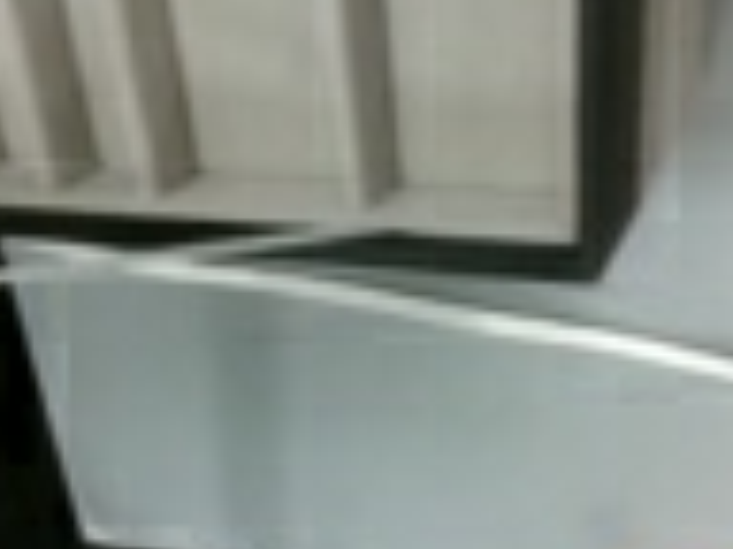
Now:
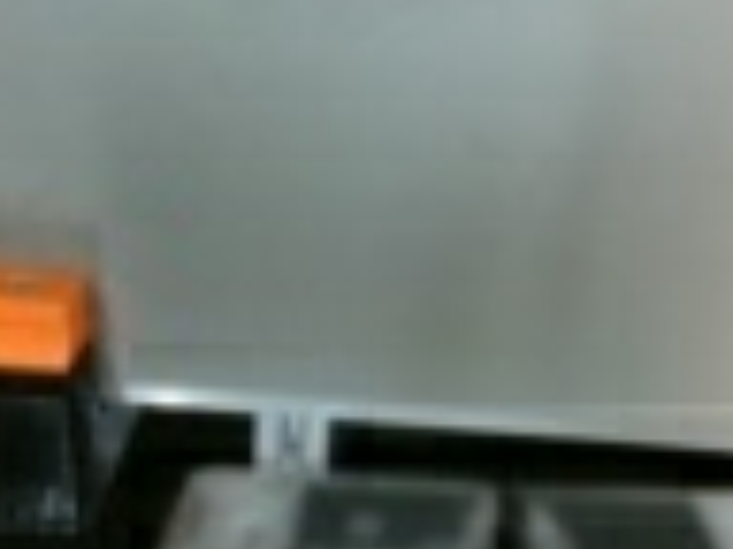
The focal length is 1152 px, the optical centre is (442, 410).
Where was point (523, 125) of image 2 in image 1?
out of view
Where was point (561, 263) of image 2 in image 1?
out of view
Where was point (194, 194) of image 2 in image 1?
out of view
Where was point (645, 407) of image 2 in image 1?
out of view
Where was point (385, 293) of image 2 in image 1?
out of view
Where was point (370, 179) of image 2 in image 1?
out of view
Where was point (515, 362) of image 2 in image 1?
out of view
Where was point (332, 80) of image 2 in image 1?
out of view
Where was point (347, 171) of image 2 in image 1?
out of view
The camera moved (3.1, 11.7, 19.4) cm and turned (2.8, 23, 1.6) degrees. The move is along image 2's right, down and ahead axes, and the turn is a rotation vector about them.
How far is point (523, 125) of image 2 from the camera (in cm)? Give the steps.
In image 1: out of view, so can't triangulate
Depth by eye ≈ 21.0 cm
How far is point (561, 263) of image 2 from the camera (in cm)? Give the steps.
In image 1: out of view, so can't triangulate
Depth by eye ≈ 22.2 cm
